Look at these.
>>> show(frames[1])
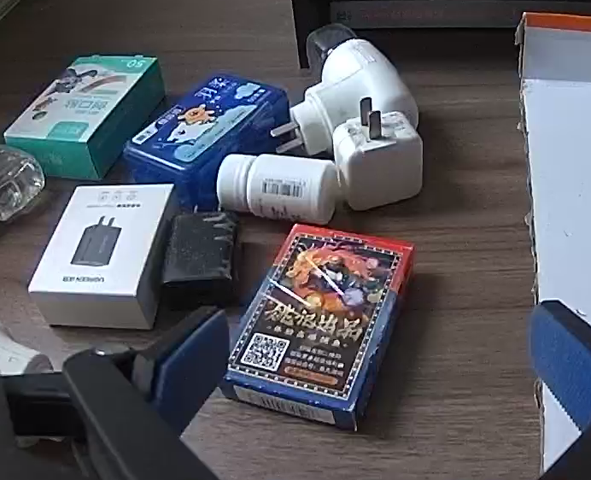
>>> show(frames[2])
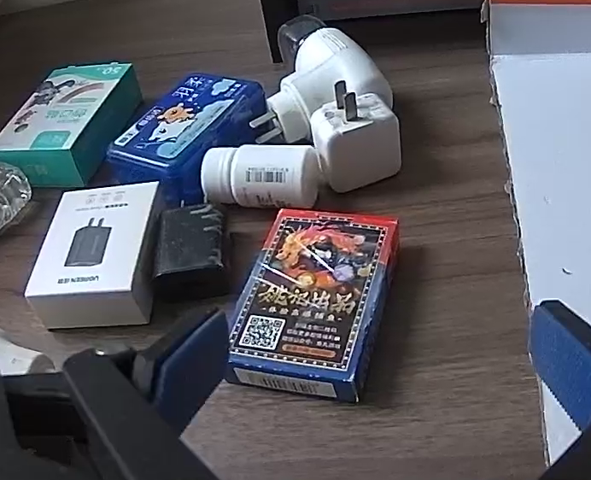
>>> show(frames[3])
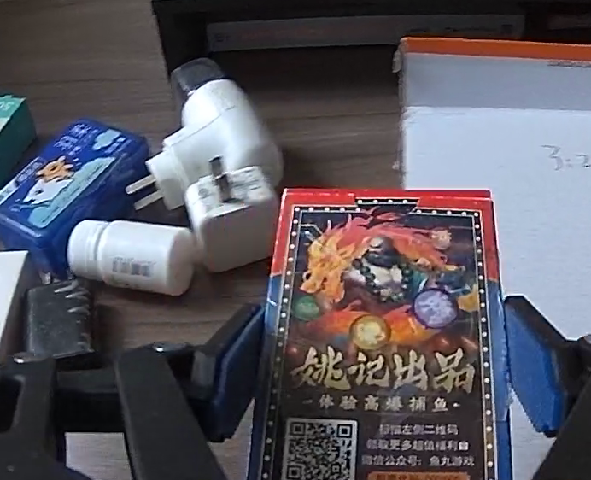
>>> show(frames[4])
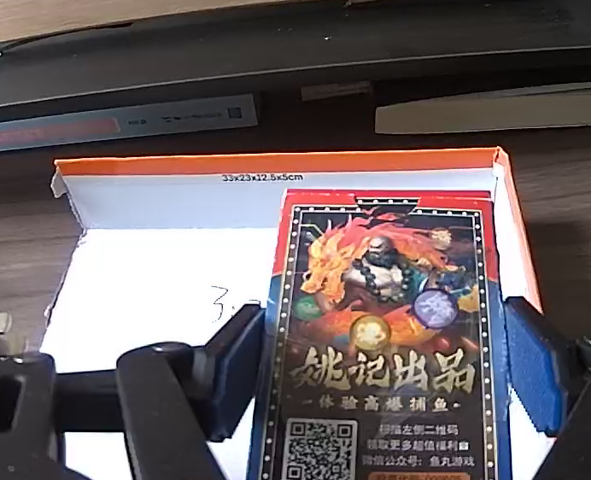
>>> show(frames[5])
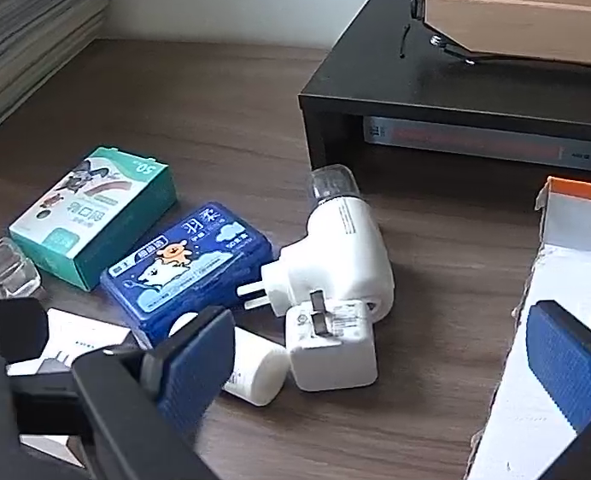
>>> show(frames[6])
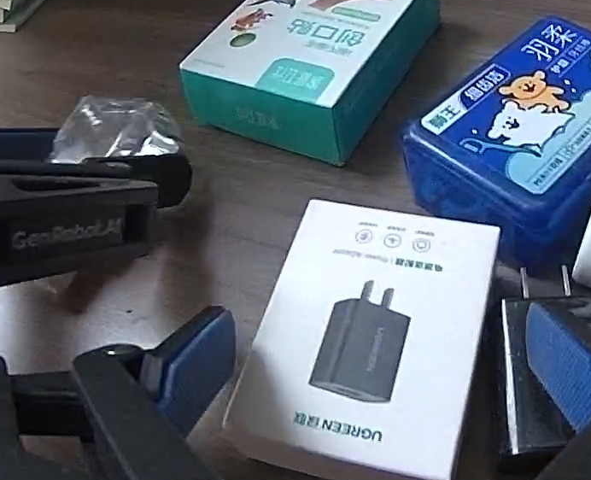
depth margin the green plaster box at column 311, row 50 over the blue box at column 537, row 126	4.2 centimetres
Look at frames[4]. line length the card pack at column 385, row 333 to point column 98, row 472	15.3 centimetres
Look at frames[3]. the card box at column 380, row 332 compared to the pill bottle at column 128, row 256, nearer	the card box
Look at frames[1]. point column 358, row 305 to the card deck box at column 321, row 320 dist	1.7 centimetres
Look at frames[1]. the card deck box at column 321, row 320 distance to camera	25.7 centimetres
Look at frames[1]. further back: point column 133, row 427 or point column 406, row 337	point column 406, row 337
